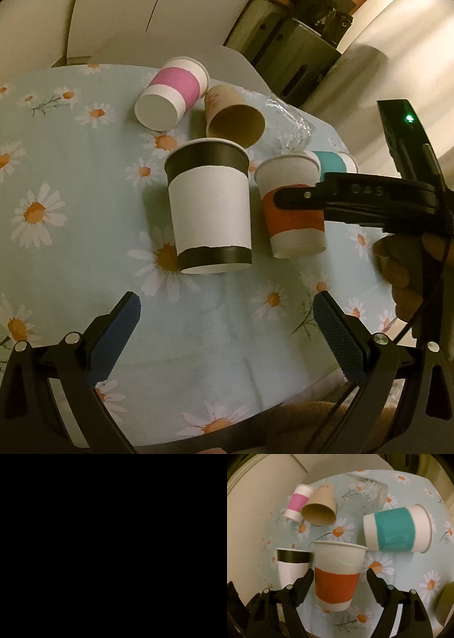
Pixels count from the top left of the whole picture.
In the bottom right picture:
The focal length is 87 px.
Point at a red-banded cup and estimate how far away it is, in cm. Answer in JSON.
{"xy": [336, 585], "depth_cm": 8.7}
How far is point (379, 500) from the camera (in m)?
0.11
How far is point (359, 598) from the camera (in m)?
0.13
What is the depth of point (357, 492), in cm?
17.9
